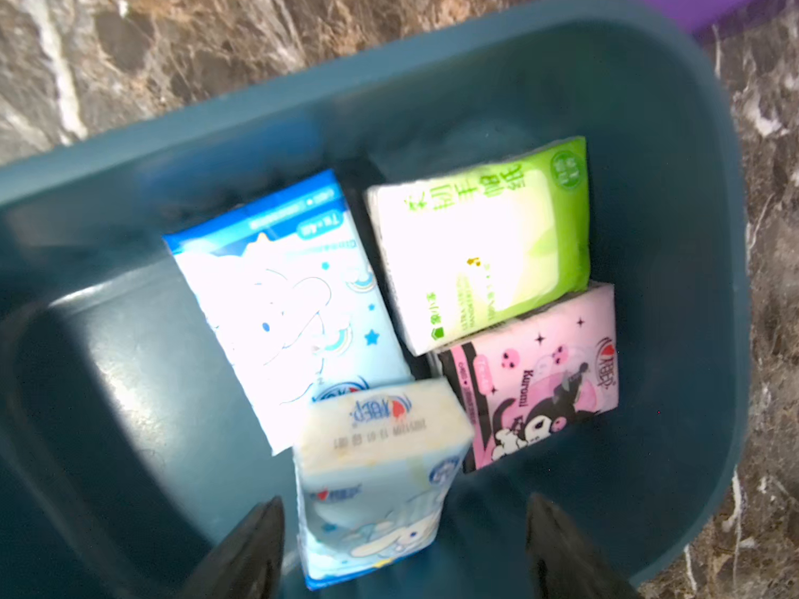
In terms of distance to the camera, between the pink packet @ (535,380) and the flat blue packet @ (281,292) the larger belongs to the pink packet.
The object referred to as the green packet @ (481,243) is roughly 0.073 m long.
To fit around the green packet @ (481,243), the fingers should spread 0.049 m.
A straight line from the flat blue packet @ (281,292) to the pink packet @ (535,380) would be 0.092 m long.
